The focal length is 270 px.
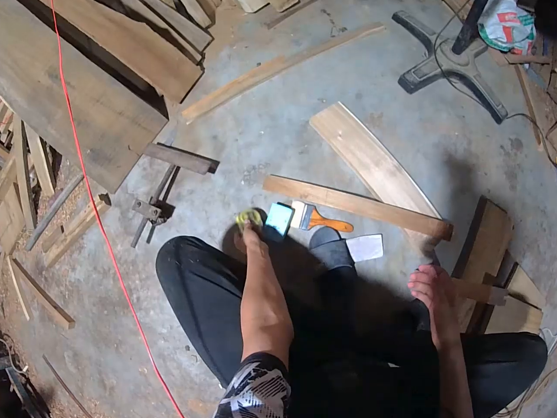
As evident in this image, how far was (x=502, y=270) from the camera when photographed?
64.4cm

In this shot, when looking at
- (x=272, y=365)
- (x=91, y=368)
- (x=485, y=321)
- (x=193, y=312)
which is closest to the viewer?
(x=272, y=365)

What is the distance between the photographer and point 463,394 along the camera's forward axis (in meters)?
0.270

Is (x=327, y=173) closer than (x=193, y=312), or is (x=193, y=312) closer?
(x=193, y=312)

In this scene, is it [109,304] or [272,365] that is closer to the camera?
[272,365]

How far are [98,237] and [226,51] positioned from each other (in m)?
0.884

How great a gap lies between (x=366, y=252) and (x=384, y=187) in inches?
7.71

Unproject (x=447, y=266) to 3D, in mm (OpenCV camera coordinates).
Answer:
(522, 166, 690)

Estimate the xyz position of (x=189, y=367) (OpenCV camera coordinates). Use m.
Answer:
(-0.295, 0.521, 0.737)

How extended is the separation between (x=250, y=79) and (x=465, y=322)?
108.0 cm

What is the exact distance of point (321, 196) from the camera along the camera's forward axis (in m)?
0.749

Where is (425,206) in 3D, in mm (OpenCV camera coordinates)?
(427, -14, 696)

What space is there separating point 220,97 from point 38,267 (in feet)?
3.833

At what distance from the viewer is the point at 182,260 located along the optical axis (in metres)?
0.468

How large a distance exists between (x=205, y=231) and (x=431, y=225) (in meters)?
0.660

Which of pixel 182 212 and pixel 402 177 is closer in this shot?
pixel 402 177

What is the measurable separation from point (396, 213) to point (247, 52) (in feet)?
2.573

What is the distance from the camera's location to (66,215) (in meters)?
0.889

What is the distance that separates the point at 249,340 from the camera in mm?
347

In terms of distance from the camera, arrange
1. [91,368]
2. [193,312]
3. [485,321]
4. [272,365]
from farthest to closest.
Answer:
1. [91,368]
2. [485,321]
3. [193,312]
4. [272,365]

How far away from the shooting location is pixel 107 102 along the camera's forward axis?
68.7 centimetres

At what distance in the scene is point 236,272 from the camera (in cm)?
51.0

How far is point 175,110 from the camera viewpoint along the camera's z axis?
888 mm
